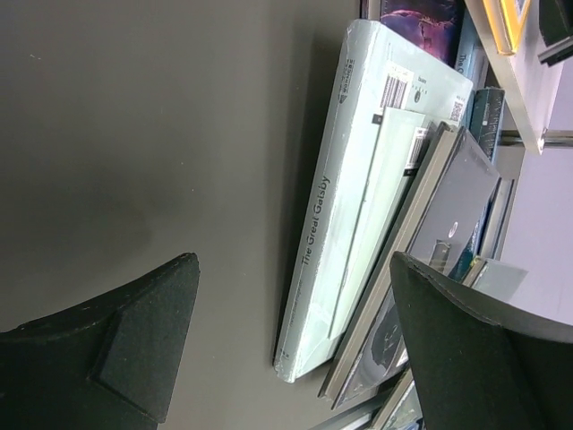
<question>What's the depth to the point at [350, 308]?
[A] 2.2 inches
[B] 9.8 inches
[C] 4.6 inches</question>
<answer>B</answer>
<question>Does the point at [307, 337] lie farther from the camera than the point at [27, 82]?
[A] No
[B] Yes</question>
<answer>B</answer>
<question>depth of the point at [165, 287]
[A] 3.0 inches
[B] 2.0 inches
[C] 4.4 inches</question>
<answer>C</answer>
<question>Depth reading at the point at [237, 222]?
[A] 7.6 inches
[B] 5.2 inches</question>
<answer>A</answer>
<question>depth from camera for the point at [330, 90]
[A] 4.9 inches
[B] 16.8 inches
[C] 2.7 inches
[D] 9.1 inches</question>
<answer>D</answer>
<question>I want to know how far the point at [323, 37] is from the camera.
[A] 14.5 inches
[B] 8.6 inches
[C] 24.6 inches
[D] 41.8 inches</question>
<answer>B</answer>
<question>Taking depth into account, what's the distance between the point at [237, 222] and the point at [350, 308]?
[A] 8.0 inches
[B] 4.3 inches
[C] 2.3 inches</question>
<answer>B</answer>
